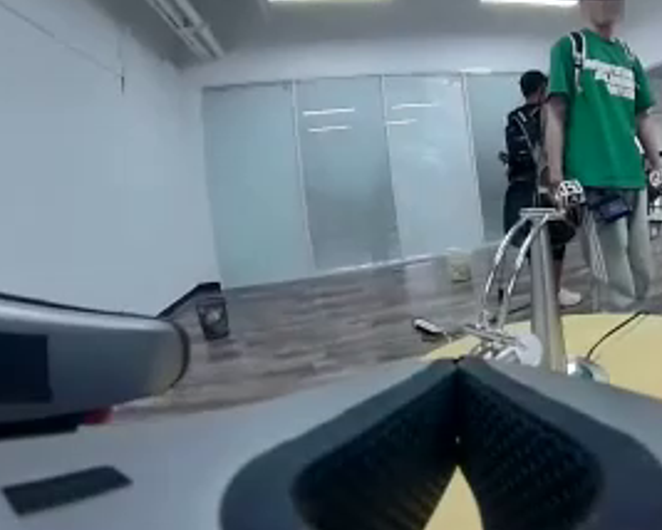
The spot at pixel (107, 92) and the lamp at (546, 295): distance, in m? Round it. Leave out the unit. 3.6
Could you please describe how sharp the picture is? The picture is rather soft and blurry, with little fine detail.
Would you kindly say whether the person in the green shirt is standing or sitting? The person in the green shirt is standing.
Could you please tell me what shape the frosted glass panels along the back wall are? Tall and rectangular
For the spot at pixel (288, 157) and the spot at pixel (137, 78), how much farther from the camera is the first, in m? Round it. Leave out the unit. 1.2
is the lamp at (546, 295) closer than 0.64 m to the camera Yes
